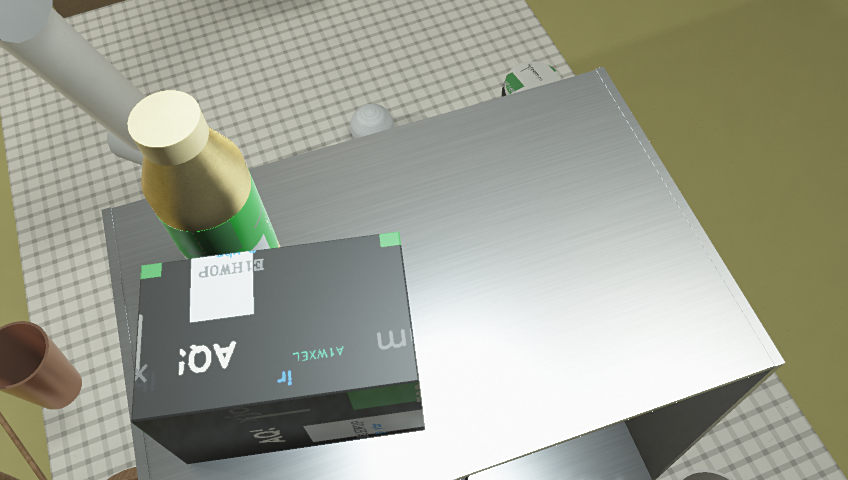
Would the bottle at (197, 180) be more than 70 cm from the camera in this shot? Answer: Nope.
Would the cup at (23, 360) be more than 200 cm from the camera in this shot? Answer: Nope.
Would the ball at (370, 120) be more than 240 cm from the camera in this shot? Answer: Nope.
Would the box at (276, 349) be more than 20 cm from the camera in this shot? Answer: Yep.
